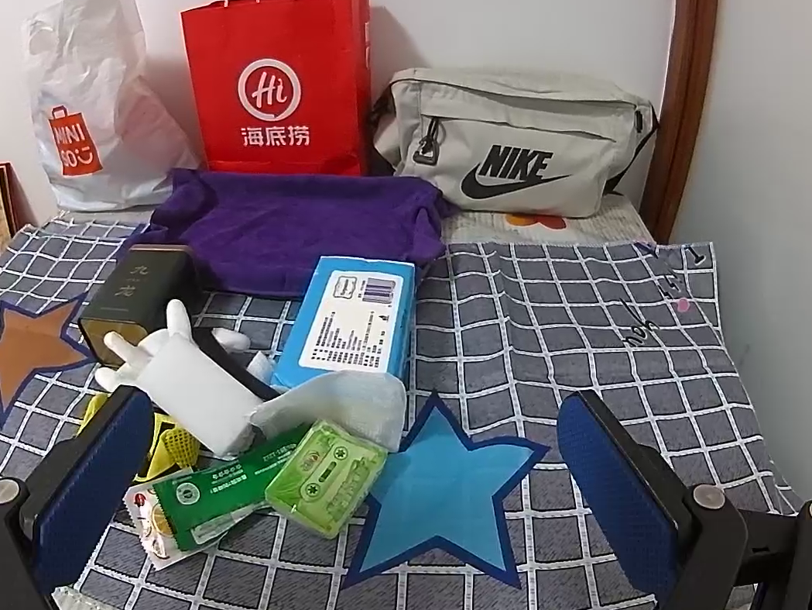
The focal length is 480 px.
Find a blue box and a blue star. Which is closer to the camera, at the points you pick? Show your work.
Blue box: at (353, 322), depth ≈ 37.0 cm
Blue star: at (439, 494), depth ≈ 29.7 cm
Depths: 29.7 < 37.0
Closer to the camera: blue star
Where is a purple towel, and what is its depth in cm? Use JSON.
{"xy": [258, 235], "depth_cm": 57.5}
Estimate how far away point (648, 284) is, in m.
0.476
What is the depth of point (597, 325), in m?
0.428
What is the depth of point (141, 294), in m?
0.396
